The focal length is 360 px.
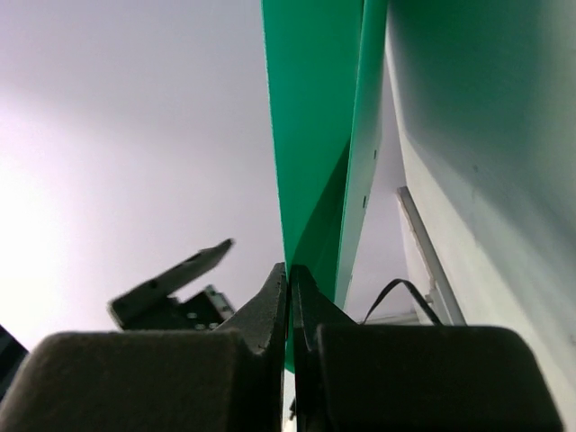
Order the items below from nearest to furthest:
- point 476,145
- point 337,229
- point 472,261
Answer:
point 337,229 < point 476,145 < point 472,261

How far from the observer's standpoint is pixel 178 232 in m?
0.617

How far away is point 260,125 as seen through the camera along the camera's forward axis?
0.495 m

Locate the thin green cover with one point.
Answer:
(315, 136)

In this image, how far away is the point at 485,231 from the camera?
0.634 feet

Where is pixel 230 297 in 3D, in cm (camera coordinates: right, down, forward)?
(-12.3, 15.7, 70.6)

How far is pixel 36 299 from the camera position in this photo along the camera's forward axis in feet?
2.459

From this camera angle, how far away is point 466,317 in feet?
0.962

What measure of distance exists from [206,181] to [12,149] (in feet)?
0.991

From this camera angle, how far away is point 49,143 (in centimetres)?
52.9

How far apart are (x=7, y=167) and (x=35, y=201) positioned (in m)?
0.065

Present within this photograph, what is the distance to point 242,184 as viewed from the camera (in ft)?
1.813

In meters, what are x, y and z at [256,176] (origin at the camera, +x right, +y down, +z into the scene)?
(-0.055, -0.064, 0.544)

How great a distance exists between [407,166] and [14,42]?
1.701 ft

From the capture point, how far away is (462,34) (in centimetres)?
16.2

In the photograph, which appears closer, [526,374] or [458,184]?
[526,374]

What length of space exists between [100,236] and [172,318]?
0.386 metres

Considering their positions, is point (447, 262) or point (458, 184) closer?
point (458, 184)
